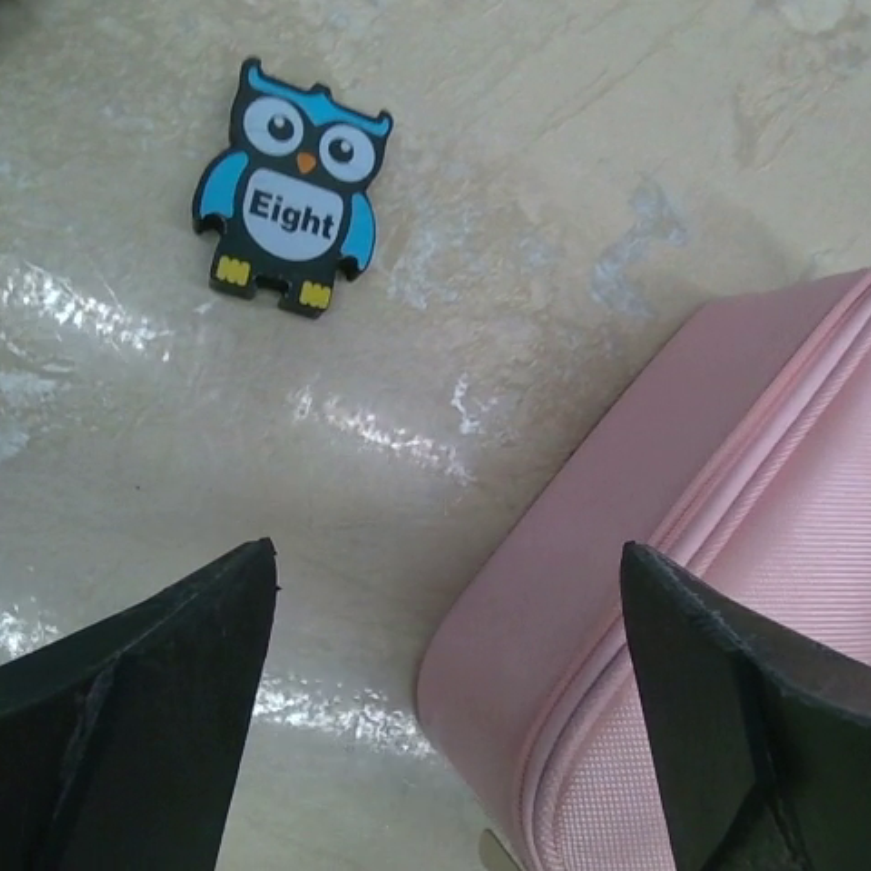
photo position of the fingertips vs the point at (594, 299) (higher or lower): lower
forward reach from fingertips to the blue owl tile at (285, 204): 4.6 inches
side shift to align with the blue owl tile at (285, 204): left 2.0 inches
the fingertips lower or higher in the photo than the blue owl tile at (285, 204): lower
